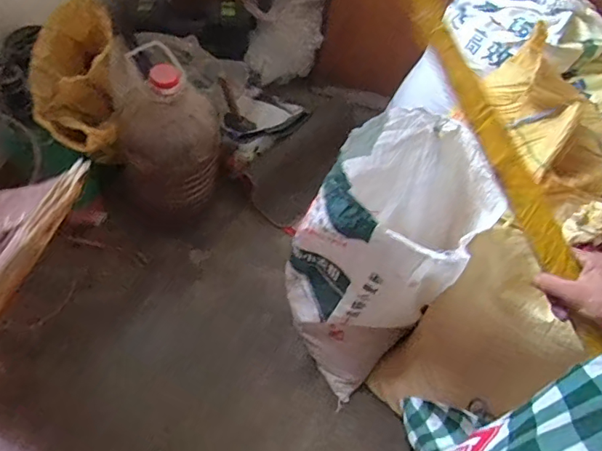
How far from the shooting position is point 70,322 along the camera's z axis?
47.24 inches

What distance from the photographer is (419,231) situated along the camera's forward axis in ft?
3.445

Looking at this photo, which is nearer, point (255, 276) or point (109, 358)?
point (109, 358)

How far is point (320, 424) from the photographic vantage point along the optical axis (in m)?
1.246

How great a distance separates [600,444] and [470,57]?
3.680 feet

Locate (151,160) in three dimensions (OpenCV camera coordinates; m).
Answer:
(-0.373, -0.162, 1.241)

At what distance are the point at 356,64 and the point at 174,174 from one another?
2.301ft

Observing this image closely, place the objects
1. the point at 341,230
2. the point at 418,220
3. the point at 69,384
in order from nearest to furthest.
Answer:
the point at 341,230 < the point at 418,220 < the point at 69,384

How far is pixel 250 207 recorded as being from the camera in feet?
4.810

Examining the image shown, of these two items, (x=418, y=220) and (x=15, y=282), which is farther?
(x=418, y=220)

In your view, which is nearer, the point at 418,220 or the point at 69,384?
the point at 418,220

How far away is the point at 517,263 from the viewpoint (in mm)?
885

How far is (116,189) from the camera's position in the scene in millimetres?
1249

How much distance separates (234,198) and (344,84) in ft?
1.896

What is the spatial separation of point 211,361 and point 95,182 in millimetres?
537

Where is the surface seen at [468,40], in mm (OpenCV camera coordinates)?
(415, -458, 1232)

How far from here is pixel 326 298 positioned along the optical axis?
1105 mm

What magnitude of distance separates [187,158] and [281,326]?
0.506 m

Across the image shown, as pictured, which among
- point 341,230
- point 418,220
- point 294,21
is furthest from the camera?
point 294,21

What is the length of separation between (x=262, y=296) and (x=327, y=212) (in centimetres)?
58.4

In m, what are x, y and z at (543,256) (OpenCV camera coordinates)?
(0.270, 0.034, 0.553)

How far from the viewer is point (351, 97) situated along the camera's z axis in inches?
68.12

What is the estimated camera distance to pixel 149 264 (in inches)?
51.87
